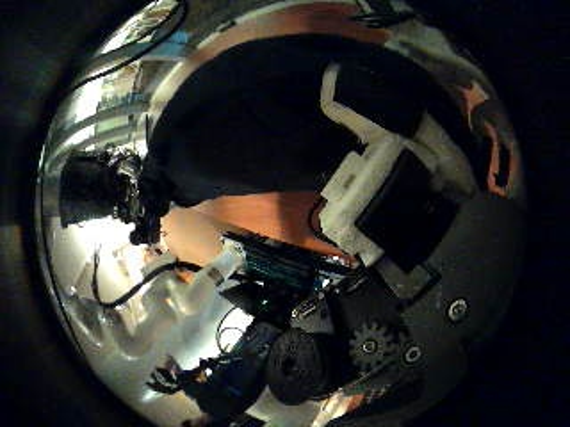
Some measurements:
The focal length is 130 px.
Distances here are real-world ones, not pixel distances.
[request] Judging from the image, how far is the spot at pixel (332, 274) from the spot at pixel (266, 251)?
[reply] 23.8 cm
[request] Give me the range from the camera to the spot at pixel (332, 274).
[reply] 36.9 cm
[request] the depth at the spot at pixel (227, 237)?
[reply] 55.1 cm
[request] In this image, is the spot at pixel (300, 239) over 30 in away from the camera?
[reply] Nope
